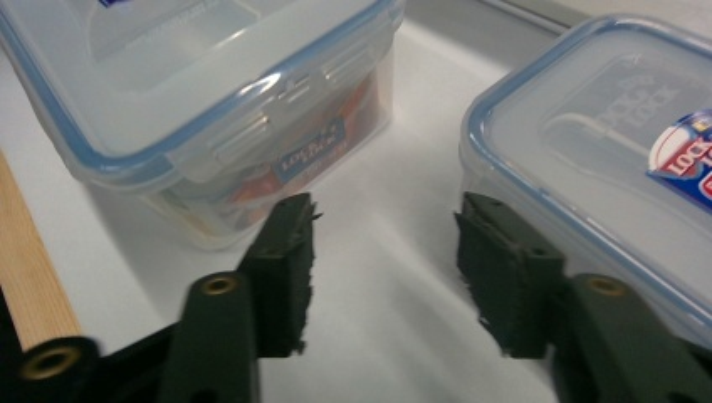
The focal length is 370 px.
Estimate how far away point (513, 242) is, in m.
0.074
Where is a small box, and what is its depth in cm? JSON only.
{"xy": [588, 158], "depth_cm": 10.4}
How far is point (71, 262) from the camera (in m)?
0.163
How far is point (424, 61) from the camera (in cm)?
20.7
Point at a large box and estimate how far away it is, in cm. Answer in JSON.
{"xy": [209, 108], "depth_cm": 10.8}
